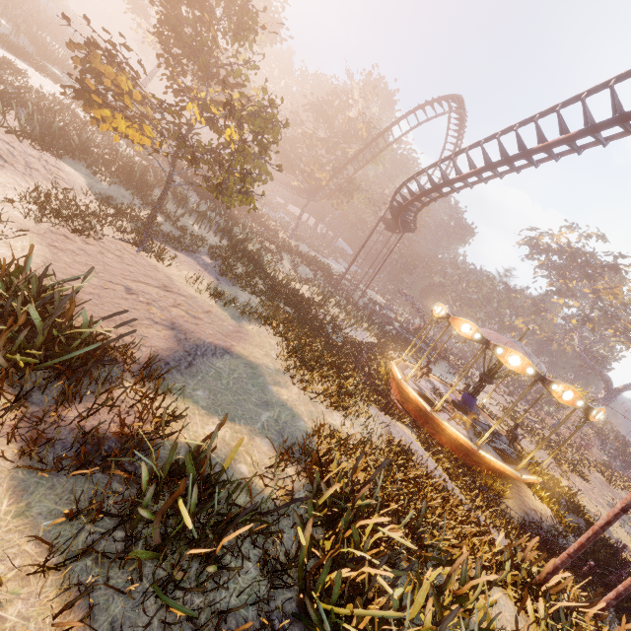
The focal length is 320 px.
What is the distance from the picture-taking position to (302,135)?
37531mm

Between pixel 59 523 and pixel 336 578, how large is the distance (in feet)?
9.80

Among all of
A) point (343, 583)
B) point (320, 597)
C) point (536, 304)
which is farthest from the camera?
point (536, 304)

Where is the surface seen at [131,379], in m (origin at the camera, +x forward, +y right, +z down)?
(5.35, -3.12, 1.08)

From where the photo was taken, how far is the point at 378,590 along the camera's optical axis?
14.8ft

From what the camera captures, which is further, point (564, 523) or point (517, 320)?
point (517, 320)

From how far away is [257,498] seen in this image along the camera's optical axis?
15.5 feet

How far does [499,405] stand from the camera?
30.9 m

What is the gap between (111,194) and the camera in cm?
1235

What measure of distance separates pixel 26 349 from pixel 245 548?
4143 millimetres

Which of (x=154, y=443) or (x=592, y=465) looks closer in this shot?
(x=154, y=443)

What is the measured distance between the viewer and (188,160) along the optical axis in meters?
8.72

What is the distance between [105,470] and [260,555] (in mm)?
2186

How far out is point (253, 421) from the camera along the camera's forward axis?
618cm

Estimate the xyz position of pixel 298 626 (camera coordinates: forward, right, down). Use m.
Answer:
(3.55, -0.19, 3.50)

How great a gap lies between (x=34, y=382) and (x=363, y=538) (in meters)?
5.20

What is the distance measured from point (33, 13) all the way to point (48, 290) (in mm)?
34140

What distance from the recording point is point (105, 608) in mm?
2816

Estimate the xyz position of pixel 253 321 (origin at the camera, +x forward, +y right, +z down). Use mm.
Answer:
(10164, -1985, 206)

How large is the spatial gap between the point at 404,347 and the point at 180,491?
1109 inches

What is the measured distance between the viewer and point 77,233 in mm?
8797

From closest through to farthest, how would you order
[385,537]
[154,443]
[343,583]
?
1. [343,583]
2. [154,443]
3. [385,537]

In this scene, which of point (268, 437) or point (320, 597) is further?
point (268, 437)
